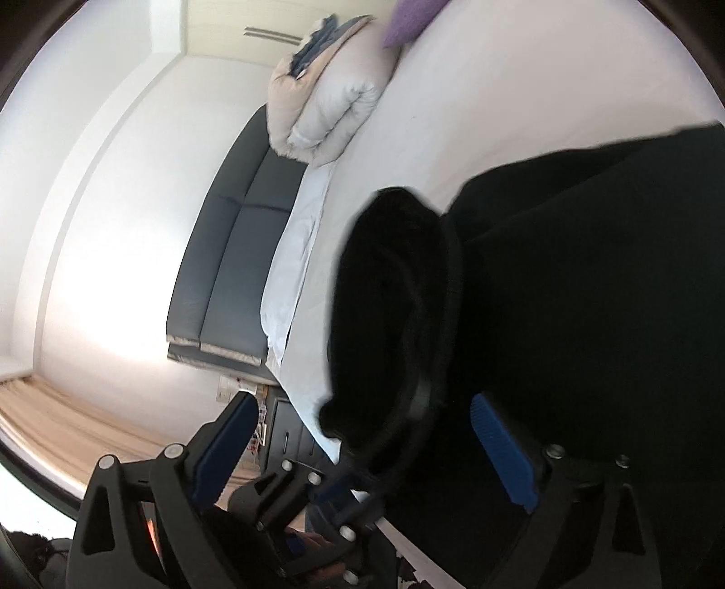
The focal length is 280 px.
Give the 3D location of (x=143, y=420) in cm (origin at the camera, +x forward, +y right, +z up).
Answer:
(124.0, -136.0, -65.8)

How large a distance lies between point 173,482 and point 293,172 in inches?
79.89

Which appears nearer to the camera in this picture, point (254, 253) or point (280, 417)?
point (280, 417)

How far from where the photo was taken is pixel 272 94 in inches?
32.40

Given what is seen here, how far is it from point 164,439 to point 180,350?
1.919 feet

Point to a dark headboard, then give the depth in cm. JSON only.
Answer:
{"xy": [236, 253], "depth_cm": 161.6}

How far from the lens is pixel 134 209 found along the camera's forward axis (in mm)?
1374

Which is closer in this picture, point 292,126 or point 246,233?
point 292,126

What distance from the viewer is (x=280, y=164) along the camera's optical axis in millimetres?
1738

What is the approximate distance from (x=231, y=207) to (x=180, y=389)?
4.024 feet

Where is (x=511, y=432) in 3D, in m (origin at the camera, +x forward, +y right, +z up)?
(0.079, 0.050, -0.040)

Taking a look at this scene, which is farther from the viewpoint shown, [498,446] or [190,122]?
[190,122]

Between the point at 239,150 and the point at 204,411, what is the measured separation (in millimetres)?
1879

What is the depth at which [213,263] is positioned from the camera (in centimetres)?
153.7

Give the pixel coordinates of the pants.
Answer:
[566, 295]

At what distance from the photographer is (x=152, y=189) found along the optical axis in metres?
1.456

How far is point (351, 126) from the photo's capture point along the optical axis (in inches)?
36.40

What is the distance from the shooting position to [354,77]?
709mm

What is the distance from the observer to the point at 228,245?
1614mm
